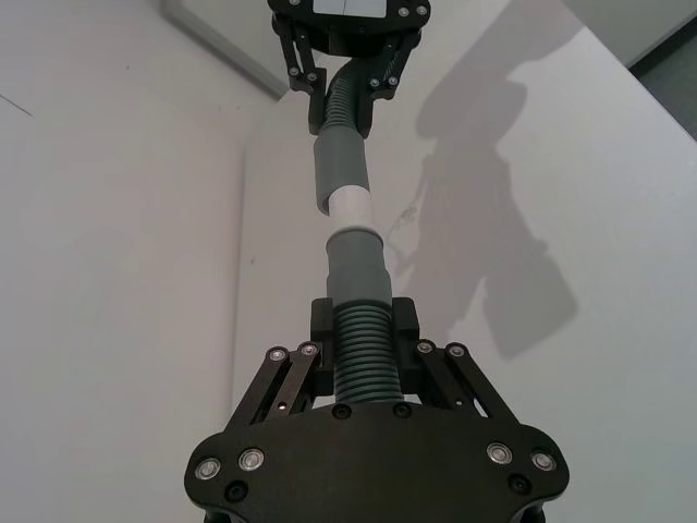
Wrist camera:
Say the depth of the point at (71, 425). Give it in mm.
434 millimetres.
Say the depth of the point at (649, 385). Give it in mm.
226 millimetres.
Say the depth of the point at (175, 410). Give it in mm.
521 millimetres.
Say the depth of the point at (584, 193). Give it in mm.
313 millimetres.
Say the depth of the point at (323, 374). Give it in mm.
157 millimetres.
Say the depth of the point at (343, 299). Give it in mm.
173 millimetres.
